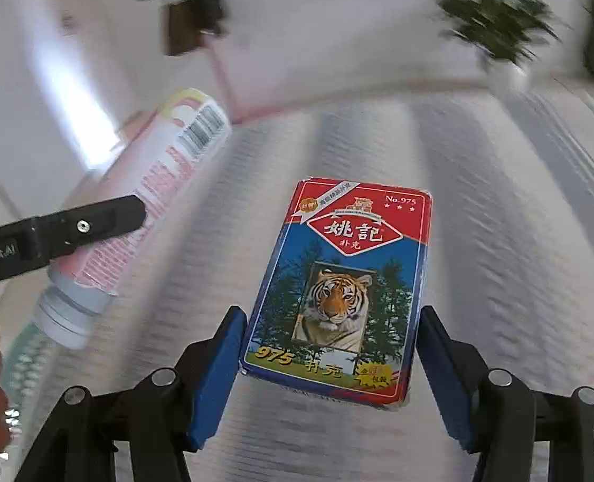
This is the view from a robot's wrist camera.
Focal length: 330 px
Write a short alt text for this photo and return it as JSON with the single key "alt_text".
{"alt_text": "A boxed deck of cards with a tiger on the front between two gripper fingers, above a grey and white striped surface."}
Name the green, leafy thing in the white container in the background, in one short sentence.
It is a potted plant.
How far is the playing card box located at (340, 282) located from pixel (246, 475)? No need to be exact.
approximately 13 cm
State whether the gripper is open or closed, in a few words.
Open, with its fingers apart.
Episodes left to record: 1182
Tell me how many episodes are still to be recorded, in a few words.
1182 episodes
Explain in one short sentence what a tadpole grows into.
A tadpole usually grows into a frog or a toad.
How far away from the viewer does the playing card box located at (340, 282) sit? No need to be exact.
approximately 12 cm
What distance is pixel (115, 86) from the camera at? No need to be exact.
approximately 269 cm
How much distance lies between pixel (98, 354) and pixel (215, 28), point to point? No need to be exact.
approximately 139 cm
